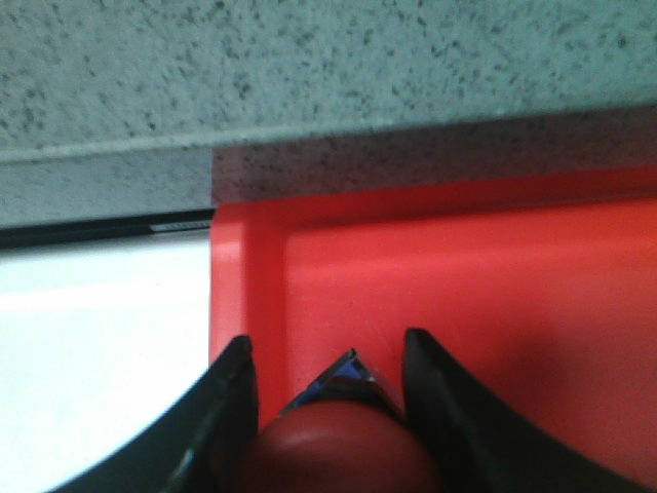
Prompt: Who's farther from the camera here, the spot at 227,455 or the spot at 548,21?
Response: The spot at 548,21 is further.

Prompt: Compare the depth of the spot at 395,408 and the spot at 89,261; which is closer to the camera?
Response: That's the spot at 395,408.

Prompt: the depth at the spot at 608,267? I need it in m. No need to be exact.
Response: Looks like 0.20 m.

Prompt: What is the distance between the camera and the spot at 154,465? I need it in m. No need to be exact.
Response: It's roughly 0.07 m from the lens.

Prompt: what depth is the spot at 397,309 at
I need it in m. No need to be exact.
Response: The depth is 0.20 m.

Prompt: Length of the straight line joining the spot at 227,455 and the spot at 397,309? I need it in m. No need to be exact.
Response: 0.12 m

